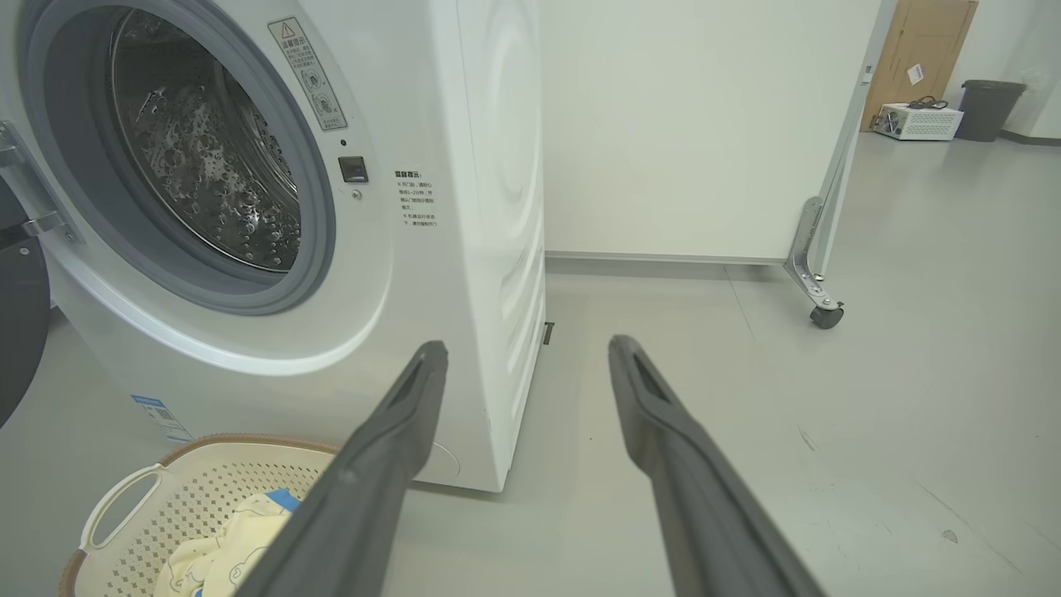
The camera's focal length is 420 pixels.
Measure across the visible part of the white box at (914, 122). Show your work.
Real span ≈ 46.5 cm
Opposite edges: (877, 119), (959, 126)
Apparent span = √((959 - 877)² + (126 - 119)²) = 82 px
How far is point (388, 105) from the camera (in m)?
0.298
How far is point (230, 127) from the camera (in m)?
0.600
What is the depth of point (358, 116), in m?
0.323
